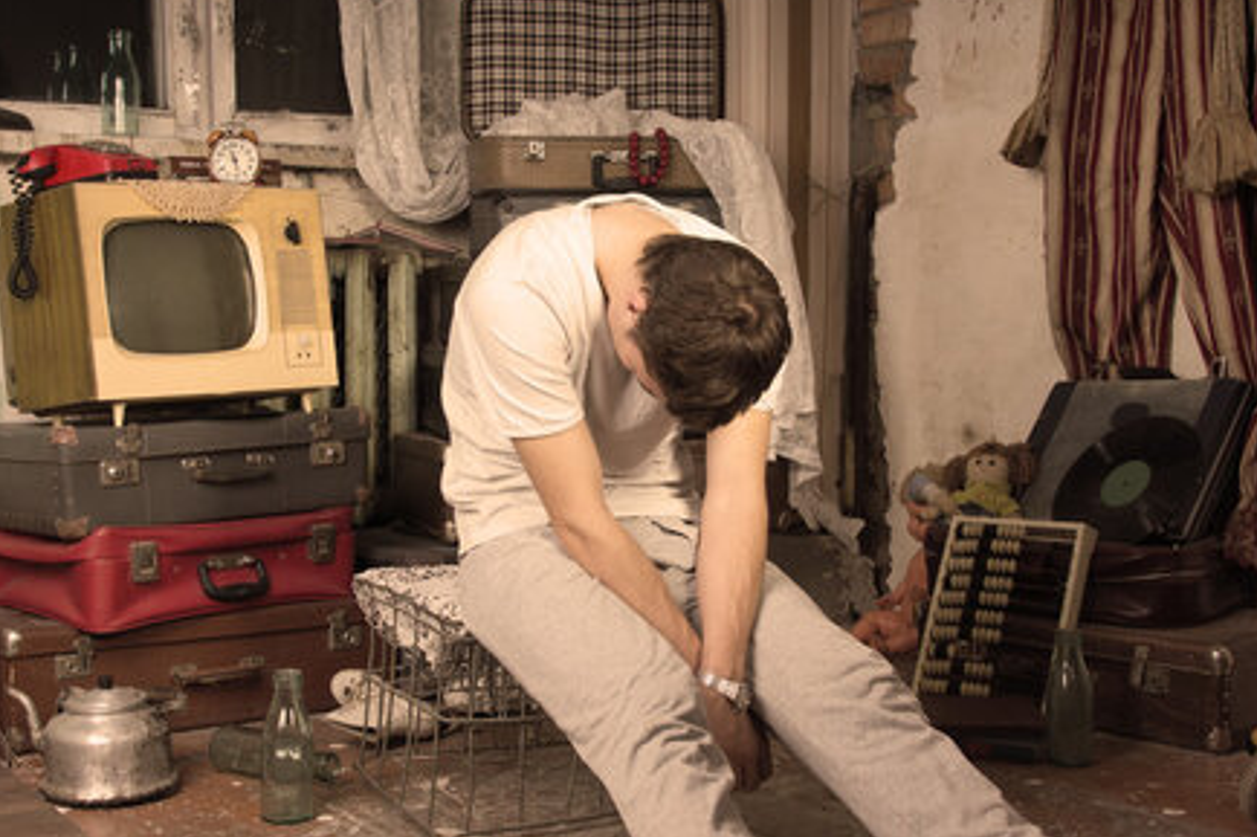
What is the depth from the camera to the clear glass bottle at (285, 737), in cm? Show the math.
Edges: (288, 668), (288, 825)
Real span across the line of sight ≈ 24.8 cm
Span in pixels = 825 − 668 = 157 px
Focal length ≈ 1710 px
Distance = focal length × real span ÷ span in pixels = 1710 × 24.8 ÷ 157 = 270.1 cm
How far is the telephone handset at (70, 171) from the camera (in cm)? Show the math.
Edges: (10, 293), (151, 157)
Real span across the line of sight ≈ 37.5 cm
Span in pixels = √((151 − 10)² + (293 − 157)²) = 196 px
Distance = focal length × real span ÷ span in pixels = 1710 × 37.5 ÷ 196 = 327.2 cm
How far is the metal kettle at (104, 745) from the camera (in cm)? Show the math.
Edges: (8, 688), (176, 787)
Real span across the line of sight ≈ 31.8 cm
Span in pixels = √((176 − 8)² + (787 − 688)²) = 195 px
Distance = focal length × real span ÷ span in pixels = 1710 × 31.8 ÷ 195 = 278.9 cm
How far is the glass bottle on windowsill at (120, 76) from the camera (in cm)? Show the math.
Edges: (120, 28), (120, 137)
Real span across the line of sight ≈ 25.6 cm
Span in pixels = 137 − 28 = 109 px
Distance = focal length × real span ÷ span in pixels = 1710 × 25.6 ÷ 109 = 401.6 cm
